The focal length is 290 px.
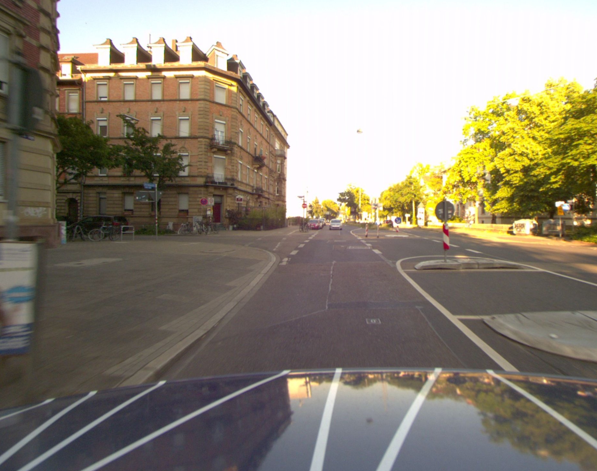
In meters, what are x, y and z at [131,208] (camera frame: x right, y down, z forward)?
(-16.07, -2.75, 31.49)

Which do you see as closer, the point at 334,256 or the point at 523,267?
the point at 523,267

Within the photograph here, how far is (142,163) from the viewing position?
86.9 feet

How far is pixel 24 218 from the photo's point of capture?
11.6 m

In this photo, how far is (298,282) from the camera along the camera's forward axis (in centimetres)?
779

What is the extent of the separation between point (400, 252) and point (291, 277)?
629cm

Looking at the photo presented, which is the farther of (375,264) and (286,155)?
(286,155)

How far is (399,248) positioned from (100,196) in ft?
100

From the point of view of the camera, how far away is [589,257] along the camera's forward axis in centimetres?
1081

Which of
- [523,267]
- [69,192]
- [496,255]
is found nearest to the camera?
[523,267]

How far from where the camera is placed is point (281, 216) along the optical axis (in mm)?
37719

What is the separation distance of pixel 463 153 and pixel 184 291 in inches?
1677

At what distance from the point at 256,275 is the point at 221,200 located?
2363 centimetres

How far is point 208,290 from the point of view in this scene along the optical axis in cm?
692

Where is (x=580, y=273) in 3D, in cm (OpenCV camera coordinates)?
(804, 111, 738)

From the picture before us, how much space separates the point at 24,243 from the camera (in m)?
11.4

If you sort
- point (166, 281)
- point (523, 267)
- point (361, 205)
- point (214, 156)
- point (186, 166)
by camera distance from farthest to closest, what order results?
1. point (361, 205)
2. point (214, 156)
3. point (186, 166)
4. point (523, 267)
5. point (166, 281)

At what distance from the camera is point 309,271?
9149 millimetres

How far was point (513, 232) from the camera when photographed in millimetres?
28457

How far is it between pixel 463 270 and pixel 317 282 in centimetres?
419

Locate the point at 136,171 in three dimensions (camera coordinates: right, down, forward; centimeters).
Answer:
(-1543, -634, 3078)

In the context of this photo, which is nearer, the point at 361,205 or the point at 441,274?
the point at 441,274

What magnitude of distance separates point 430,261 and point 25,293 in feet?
32.7
